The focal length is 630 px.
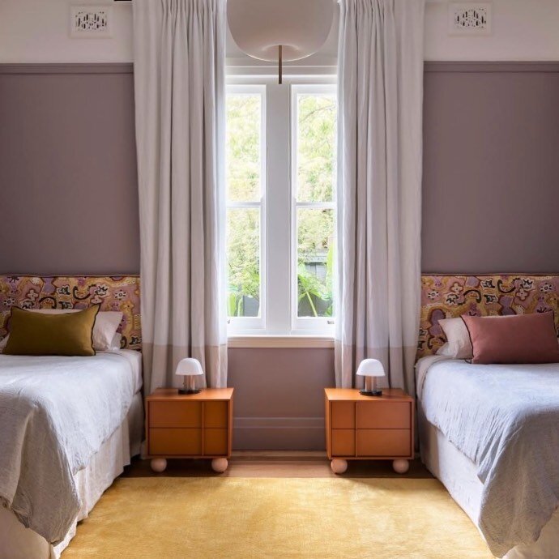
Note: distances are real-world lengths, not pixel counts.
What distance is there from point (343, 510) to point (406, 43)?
2.85 metres

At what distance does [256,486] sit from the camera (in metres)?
3.44

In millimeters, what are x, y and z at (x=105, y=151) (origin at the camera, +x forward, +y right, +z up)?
(4195, -1157, 850)

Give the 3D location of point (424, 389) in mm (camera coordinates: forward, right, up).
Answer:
(3781, 873, -659)

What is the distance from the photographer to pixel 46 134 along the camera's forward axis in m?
4.20

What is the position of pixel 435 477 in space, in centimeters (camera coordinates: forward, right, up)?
(360, 89, -113)

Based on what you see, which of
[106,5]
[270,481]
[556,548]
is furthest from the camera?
[106,5]

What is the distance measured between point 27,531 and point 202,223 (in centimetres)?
213

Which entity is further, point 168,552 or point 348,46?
point 348,46

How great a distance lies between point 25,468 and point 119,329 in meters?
1.77

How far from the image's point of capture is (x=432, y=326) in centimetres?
412

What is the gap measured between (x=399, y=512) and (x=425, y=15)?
3.07 meters

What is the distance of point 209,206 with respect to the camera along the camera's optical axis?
13.2ft

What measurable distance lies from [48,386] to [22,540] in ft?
1.99

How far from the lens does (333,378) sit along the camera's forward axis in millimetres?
4203

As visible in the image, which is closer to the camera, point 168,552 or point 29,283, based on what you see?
point 168,552

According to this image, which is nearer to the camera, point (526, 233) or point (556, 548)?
point (556, 548)

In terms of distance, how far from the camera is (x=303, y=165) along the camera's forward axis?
4340 mm

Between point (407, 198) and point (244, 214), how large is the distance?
1104 mm

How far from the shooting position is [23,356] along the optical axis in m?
3.63

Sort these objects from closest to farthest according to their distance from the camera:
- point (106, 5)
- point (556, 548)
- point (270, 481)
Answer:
point (556, 548), point (270, 481), point (106, 5)

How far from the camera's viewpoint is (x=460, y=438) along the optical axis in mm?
2984

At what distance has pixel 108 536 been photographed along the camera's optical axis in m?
2.76
